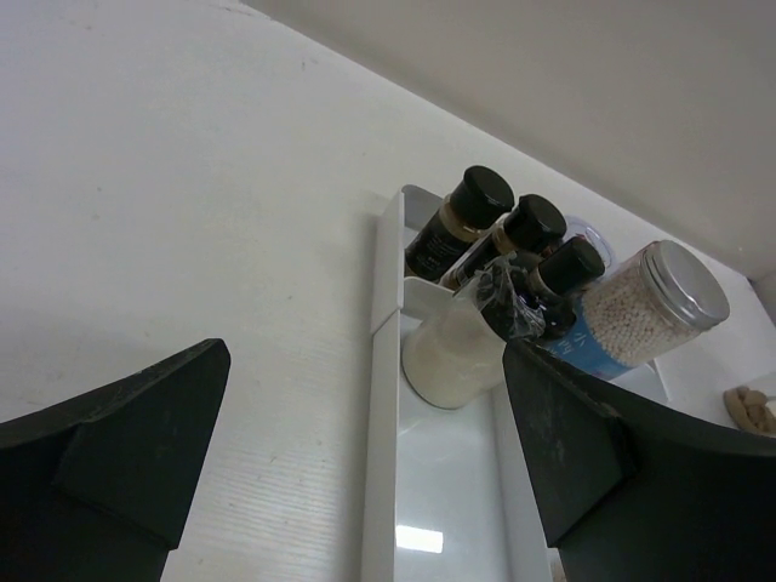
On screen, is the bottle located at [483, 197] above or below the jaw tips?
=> Above.
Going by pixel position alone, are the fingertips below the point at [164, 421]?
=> No.
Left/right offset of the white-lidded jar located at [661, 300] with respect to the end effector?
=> 16.5 centimeters right.
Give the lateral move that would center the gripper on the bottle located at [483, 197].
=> 7.3 centimeters right.
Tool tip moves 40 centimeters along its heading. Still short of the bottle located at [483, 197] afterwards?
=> No.
